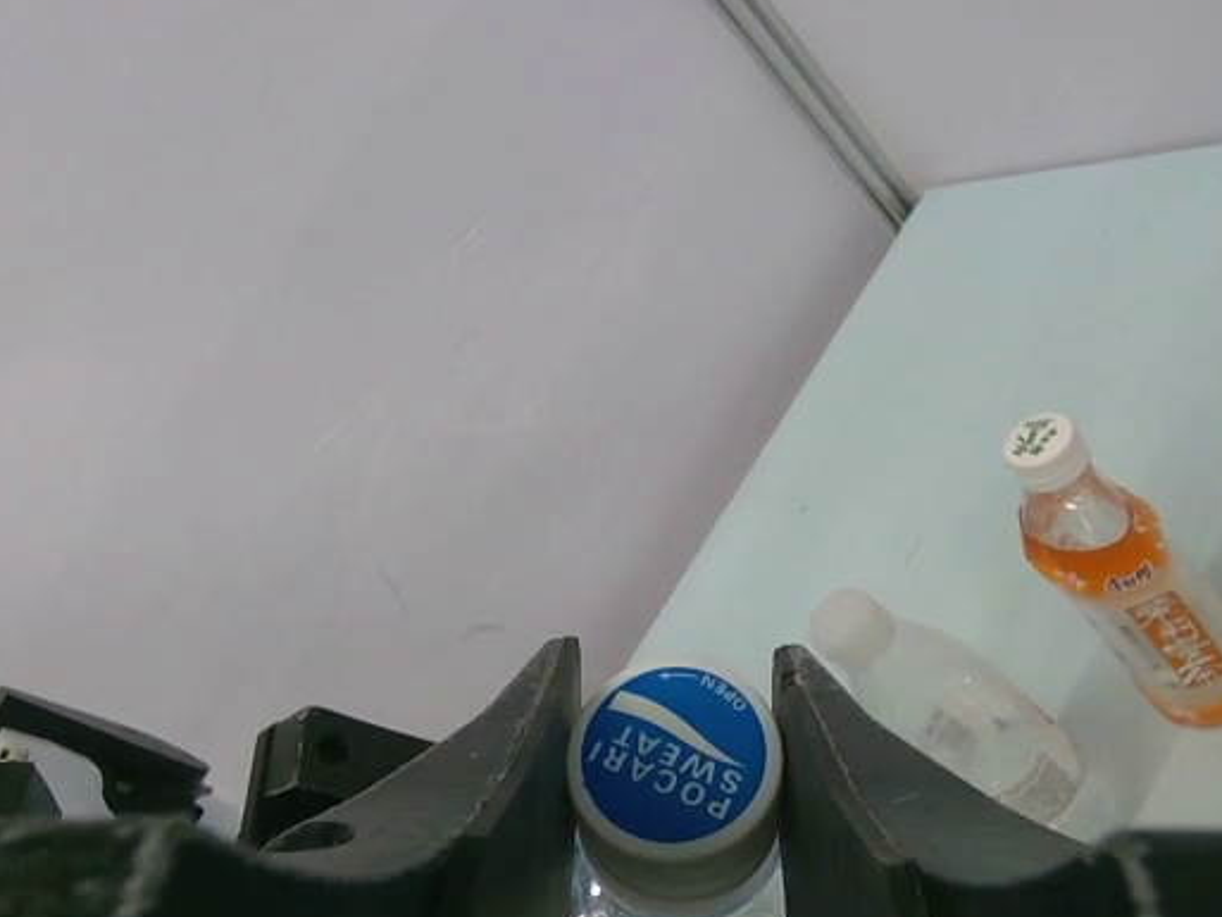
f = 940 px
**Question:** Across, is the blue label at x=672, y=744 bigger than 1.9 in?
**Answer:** no

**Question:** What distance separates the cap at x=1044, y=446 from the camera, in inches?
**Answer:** ~14.7 in

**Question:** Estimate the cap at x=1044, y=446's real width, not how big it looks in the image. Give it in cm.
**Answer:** ~2.8 cm

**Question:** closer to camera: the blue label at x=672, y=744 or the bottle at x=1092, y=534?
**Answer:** the blue label

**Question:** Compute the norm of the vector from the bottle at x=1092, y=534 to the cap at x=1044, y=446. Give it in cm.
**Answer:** ~4.4 cm

